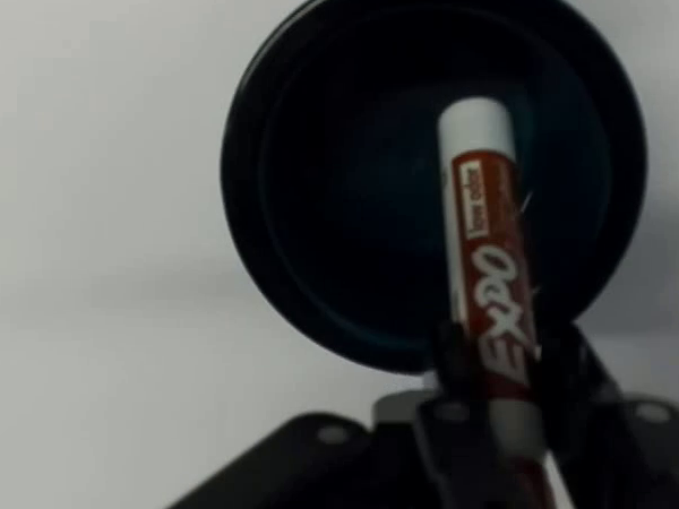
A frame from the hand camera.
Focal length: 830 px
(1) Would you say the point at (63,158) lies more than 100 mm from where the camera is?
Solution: Yes
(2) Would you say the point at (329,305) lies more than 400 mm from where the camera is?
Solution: No
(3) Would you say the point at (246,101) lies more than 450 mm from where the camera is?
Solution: No
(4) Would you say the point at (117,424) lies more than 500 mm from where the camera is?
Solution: No
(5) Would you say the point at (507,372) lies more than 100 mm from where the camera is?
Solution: Yes
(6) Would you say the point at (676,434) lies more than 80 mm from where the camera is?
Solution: Yes
